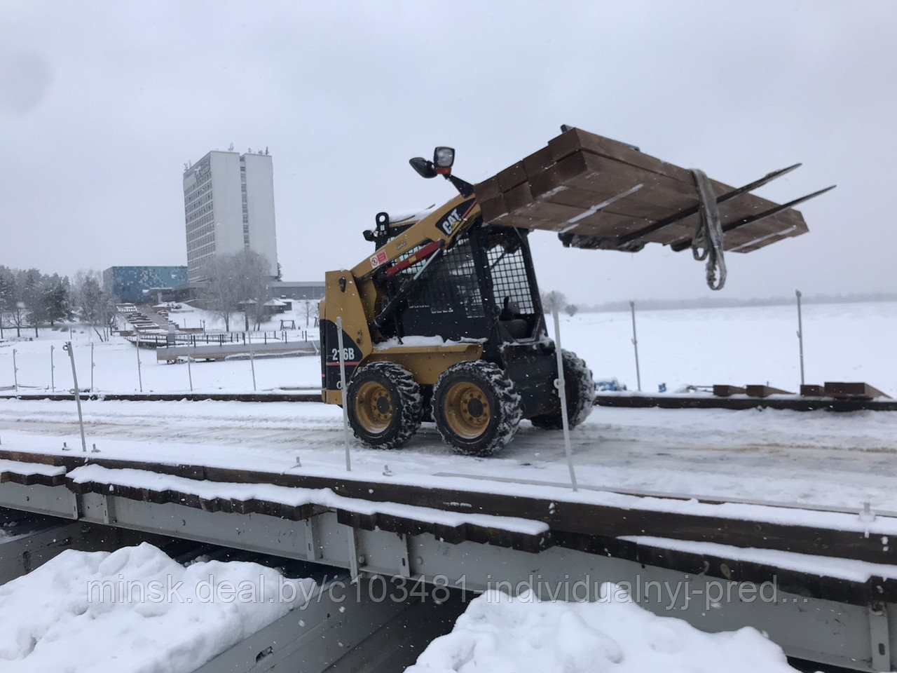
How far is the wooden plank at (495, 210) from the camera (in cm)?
483.2
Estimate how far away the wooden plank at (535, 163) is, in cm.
435.2
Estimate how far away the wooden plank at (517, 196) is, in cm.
463.3
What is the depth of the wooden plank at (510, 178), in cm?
462.1
